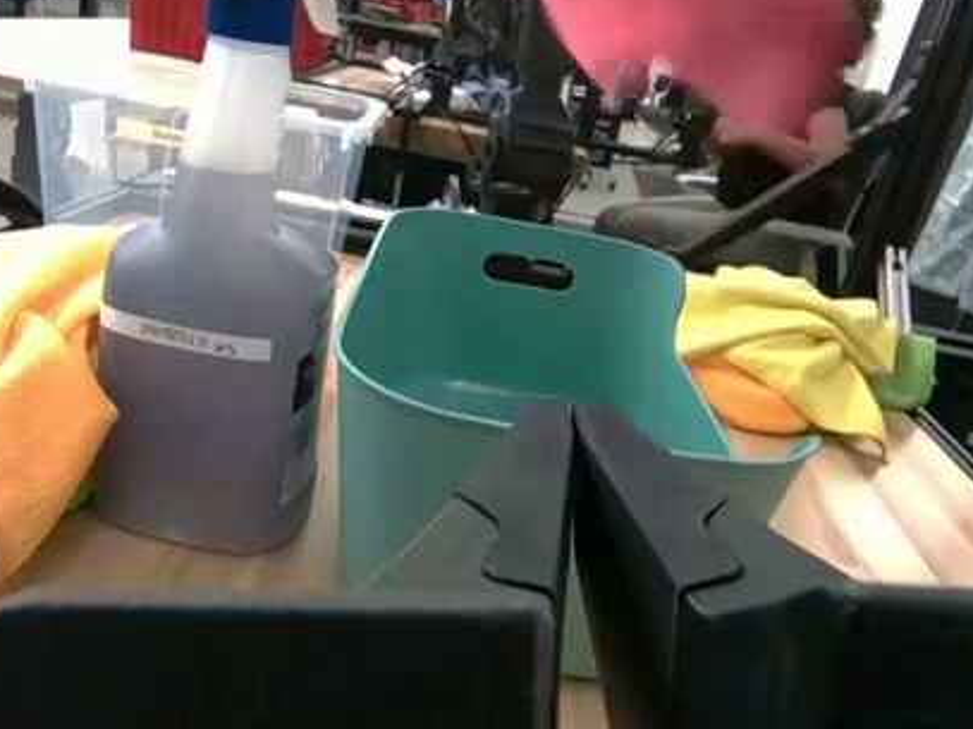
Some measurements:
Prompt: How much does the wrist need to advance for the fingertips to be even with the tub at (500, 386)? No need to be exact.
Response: about 39 centimeters

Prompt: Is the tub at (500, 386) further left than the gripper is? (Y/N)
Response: Y

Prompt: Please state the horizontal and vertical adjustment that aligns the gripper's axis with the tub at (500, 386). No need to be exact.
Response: left: 1 centimeter and down: 18 centimeters

